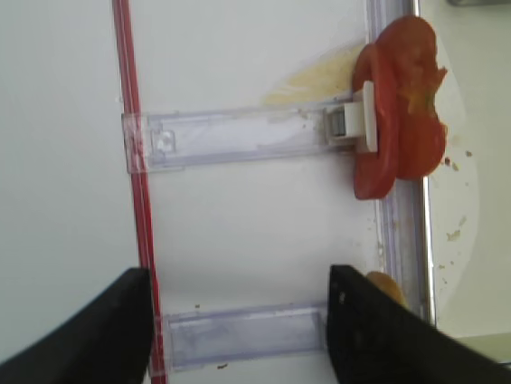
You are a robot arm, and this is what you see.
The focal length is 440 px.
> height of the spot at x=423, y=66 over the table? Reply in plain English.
Its height is 0.051 m.
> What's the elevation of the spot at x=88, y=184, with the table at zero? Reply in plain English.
Its height is 0.000 m.
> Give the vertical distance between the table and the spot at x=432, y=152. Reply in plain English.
Its height is 0.055 m.
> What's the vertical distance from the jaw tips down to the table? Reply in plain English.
I'd estimate 0.183 m.
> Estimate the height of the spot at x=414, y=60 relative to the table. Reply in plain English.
Its height is 0.048 m.
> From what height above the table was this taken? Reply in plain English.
It's 0.301 m up.
